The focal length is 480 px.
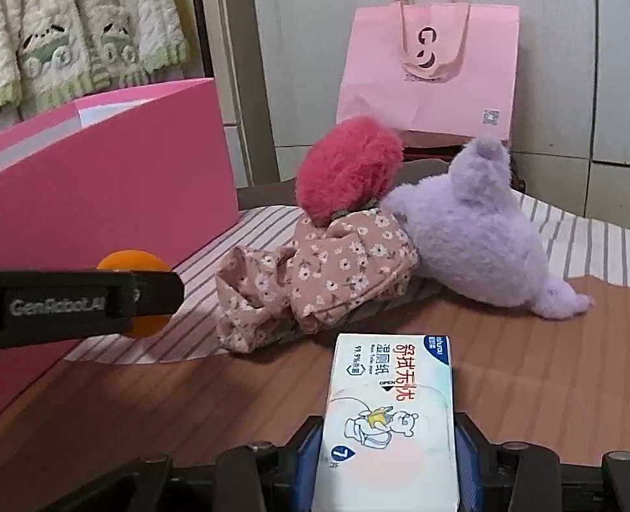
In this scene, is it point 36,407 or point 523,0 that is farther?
point 523,0

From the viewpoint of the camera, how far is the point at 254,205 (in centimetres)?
42.5

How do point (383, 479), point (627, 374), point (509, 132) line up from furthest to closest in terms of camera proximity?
1. point (509, 132)
2. point (627, 374)
3. point (383, 479)

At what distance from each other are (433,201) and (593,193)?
842 millimetres

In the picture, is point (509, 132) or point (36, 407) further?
point (509, 132)

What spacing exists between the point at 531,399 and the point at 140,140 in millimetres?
251

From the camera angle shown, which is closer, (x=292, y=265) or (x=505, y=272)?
(x=505, y=272)

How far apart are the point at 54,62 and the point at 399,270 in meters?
1.05

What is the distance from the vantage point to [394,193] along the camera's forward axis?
233mm

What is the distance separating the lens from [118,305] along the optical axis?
13.1cm

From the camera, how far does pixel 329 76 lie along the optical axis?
3.265 ft

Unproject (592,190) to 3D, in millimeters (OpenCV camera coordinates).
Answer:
(556, -149, 866)

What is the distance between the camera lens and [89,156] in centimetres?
24.5

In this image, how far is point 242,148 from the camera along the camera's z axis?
131.9 cm

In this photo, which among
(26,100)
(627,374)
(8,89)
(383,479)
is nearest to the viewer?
(383,479)

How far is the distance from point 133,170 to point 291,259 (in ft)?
0.40

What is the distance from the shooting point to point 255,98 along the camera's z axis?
128.9 centimetres

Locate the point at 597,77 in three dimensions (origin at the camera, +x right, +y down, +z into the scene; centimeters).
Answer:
(51.2, -35.7, 75.9)

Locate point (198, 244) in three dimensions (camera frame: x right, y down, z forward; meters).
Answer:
(-0.081, -0.009, 0.333)

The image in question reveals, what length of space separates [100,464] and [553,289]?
0.715 feet

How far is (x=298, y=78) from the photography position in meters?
1.02

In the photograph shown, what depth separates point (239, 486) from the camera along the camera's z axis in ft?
0.26

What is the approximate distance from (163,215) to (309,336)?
13.4 cm
